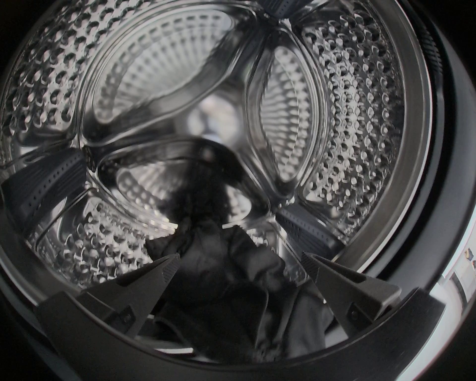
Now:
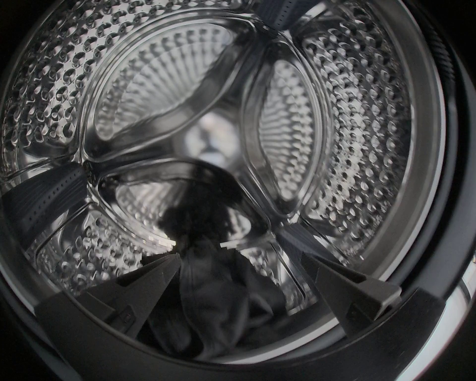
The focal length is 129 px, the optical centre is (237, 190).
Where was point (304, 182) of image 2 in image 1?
[302, 164]
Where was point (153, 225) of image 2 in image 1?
[154, 209]
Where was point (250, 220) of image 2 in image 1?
[250, 200]
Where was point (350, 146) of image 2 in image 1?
[346, 130]
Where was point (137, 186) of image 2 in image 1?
[138, 168]
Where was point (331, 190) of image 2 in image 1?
[327, 172]
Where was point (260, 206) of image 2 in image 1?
[261, 186]
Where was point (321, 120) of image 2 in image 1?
[318, 106]
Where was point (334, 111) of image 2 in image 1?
[331, 97]
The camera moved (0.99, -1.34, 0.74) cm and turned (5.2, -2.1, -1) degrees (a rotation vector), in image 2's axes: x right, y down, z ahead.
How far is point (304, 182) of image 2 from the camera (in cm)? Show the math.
Match in image 1: (302, 164)
Lens distortion: too large to triangulate
Depth by eye ≈ 28.1 cm
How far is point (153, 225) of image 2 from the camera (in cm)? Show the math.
Match in image 1: (154, 209)
Lens distortion: too large to triangulate
Depth by eye ≈ 23.8 cm
